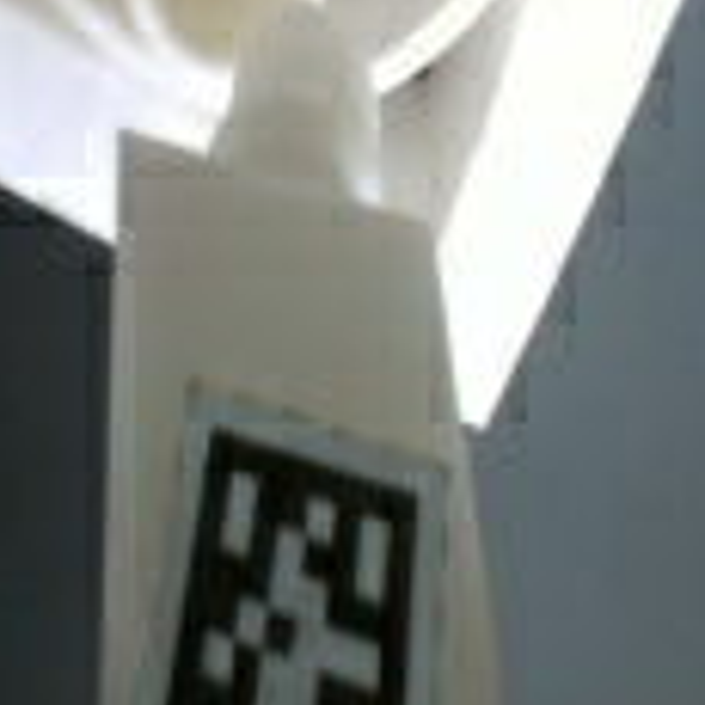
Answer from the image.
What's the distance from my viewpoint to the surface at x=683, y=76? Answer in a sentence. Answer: The z-distance from the camera to the surface at x=683, y=76 is 193mm.
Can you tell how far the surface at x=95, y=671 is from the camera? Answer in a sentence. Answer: The depth of the surface at x=95, y=671 is 258mm.
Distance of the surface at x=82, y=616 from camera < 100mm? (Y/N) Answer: N
